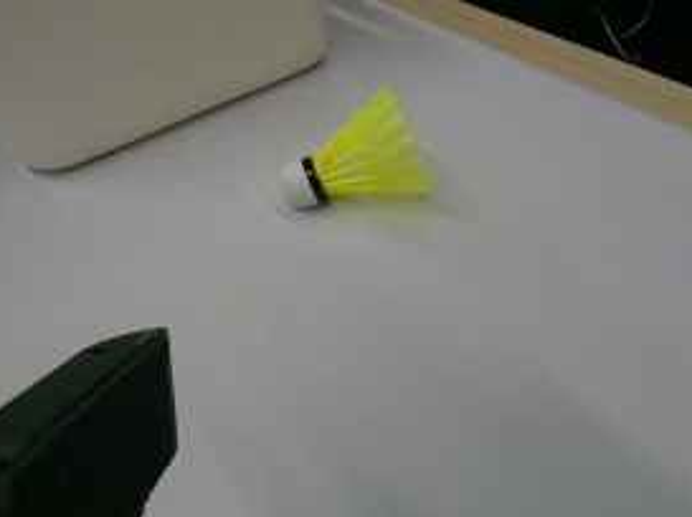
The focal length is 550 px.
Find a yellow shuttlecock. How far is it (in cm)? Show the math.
Position in the image: (366, 163)
Endpoints: (282, 178), (415, 137)
Apparent size = sqrt((415 - 282)^2 + (178 - 137)^2) = 139 px
Real size ≈ 7.8 cm
Depth = focal length * real size / apparent size = 550 * 7.8 / 139 = 30.9 cm
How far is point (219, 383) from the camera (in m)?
0.24
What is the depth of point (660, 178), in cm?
32.9
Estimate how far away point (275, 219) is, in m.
0.32
